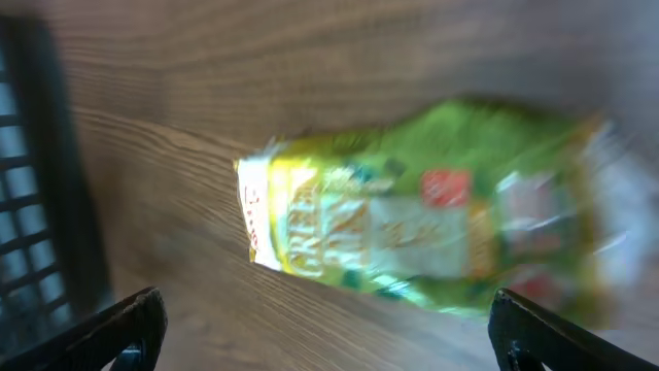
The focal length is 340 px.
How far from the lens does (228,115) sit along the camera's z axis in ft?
0.664

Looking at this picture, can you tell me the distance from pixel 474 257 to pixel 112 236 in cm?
35.5

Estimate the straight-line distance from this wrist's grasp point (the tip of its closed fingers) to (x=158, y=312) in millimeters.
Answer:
46

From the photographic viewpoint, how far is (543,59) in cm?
11.0

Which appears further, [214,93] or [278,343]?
[278,343]

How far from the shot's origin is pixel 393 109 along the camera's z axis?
143 millimetres

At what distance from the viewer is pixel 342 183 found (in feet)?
0.475

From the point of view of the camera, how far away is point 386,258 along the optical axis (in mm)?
141

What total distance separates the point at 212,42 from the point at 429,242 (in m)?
0.164

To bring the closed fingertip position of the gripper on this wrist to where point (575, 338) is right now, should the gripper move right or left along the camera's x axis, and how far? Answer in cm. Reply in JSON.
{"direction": "right", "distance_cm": 4.9}

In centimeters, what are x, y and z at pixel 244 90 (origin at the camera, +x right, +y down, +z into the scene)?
(-4.7, -5.3, 19.0)

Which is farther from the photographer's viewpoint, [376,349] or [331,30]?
[376,349]

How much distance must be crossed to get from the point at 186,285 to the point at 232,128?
6.13 inches

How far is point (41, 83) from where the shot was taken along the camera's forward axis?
313mm

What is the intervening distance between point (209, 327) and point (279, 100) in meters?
0.205

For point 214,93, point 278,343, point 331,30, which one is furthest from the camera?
point 278,343

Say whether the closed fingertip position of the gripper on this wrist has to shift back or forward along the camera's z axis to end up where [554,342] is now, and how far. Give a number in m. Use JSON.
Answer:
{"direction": "back", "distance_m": 0.026}

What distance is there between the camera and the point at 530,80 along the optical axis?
11.4 centimetres

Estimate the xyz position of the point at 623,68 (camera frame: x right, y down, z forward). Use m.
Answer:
(0.090, -0.035, 0.100)

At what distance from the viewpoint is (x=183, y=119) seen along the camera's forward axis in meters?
0.228

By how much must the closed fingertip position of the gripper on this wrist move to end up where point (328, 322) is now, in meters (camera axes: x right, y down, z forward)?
(0.002, 0.046, 0.101)

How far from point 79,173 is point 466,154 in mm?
385

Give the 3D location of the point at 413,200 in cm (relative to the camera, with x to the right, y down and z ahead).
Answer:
(3.4, 0.6, 13.2)

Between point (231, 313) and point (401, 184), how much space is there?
7.31 inches

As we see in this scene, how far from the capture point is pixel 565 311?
0.120 metres

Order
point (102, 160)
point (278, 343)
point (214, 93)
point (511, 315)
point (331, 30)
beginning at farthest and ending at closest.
1. point (102, 160)
2. point (278, 343)
3. point (214, 93)
4. point (331, 30)
5. point (511, 315)

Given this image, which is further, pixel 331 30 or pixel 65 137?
pixel 65 137
